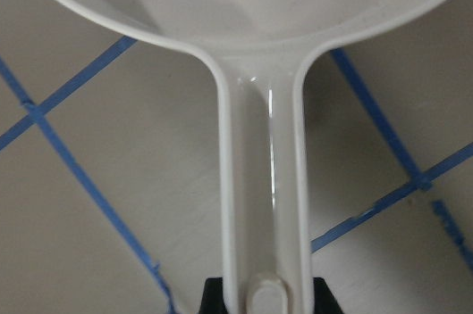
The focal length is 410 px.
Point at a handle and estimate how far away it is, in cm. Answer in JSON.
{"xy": [268, 289], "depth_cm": 14.0}
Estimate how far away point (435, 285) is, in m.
0.361
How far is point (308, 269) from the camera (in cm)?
13.8
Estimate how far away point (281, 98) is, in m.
0.156
